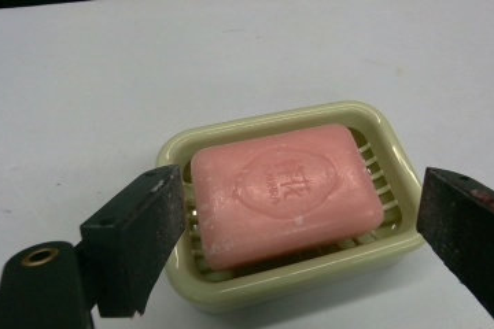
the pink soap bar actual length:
3 inches
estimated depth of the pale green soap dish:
5 inches
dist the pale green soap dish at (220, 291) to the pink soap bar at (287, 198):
2 inches
